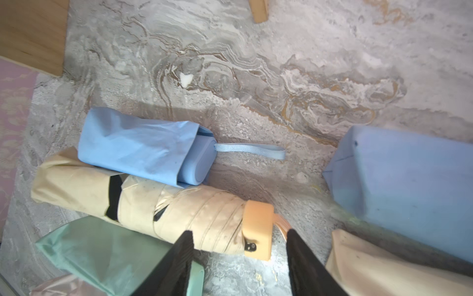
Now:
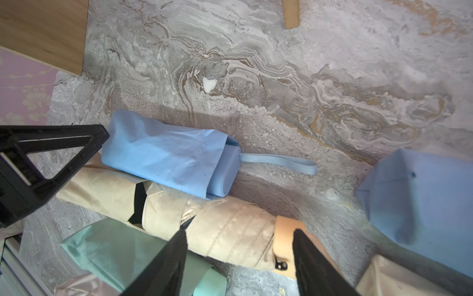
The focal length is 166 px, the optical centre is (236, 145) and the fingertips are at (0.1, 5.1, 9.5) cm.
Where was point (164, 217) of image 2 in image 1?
[138, 208]
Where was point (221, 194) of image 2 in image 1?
[194, 182]
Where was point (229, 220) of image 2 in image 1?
[201, 207]
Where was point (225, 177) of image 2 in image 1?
[197, 165]
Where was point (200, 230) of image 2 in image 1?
[173, 218]
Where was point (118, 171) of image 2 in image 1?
[94, 167]
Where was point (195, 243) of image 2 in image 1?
[168, 231]
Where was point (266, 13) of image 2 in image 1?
[238, 9]
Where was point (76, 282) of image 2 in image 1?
[53, 284]
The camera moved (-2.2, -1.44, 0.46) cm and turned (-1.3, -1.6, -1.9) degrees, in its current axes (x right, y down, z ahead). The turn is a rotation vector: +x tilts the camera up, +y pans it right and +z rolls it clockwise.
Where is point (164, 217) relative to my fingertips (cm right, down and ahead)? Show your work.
Same point in image 1: (138, 208)
Lens distortion: small
Without the rotation = (138, 208) rotated by (1.3, 1.6, 1.9) degrees = (143, 200)
Disparity in x = 143 - 164 = -21 px
Pixels from centre = 143 - 236 = -93 px
Depth = (focal length × move right - pixels from centre × move ahead) / disparity = (166 × (-2.2) - (-93) × 0.46) / (-21) = (-365.2 - (-42.78)) / (-21) = -322.42 / (-21) = 15.4 cm
Right of the camera ≈ -6.7 cm
Down from the camera ≈ 6.2 cm
From the fingertips = (right, down, depth) - fingertips = (-6.7, 6.2, 15.4) - (0.1, 5.1, 9.5) = (-6.8, 1.1, 5.9) cm
Between the fingers? no
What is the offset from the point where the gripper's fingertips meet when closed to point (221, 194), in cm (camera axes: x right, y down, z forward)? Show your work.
Same point in image 1: (194, 182)
Lens distortion: small
Without the rotation = (194, 182) rotated by (1.3, 1.6, 1.9) degrees = (198, 177)
Disparity in x = 198 - 221 = -23 px
Pixels from centre = 198 - 236 = -38 px
Depth = (focal length × move right - pixels from centre × move ahead) / disparity = (166 × (-2.2) - (-38) × 0.46) / (-23) = (-365.2 - (-17.48)) / (-23) = -347.72 / (-23) = 15.1 cm
Right of the camera ≈ -1.3 cm
Down from the camera ≈ 4.1 cm
From the fingertips = (right, down, depth) - fingertips = (-1.3, 4.1, 15.1) - (0.1, 5.1, 9.5) = (-1.4, -1.0, 5.6) cm
Between the fingers? no
